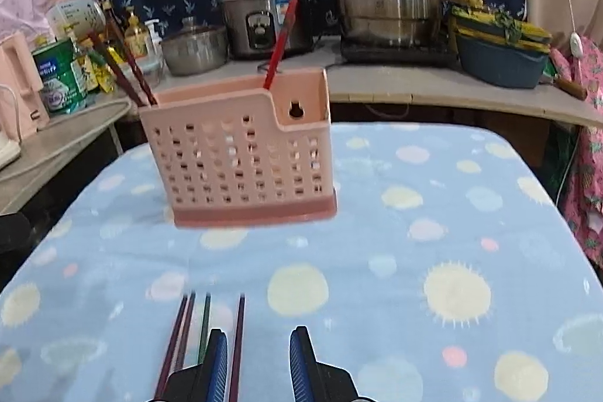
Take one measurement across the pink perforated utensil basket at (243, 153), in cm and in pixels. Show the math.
Real span ≈ 16.0 cm
Edge pixels: (231, 79), (244, 226)
Apparent span = sqrt((244 - 231)^2 + (226 - 79)^2) = 148 px
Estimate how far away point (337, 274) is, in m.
0.315
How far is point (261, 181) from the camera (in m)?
0.359
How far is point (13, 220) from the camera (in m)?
0.160
